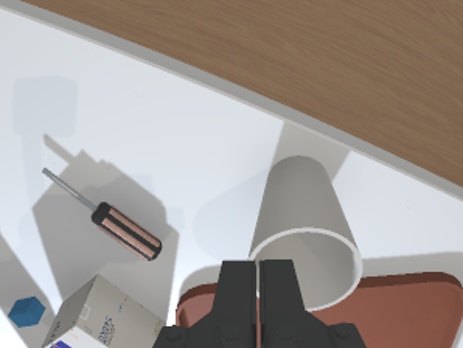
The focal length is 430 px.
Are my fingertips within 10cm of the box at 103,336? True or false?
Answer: False.
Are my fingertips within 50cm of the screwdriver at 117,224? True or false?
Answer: True.
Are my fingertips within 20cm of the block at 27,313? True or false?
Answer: False.
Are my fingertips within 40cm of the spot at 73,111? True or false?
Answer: True.
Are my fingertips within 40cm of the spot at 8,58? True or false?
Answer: True.
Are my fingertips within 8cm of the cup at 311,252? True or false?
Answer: False.
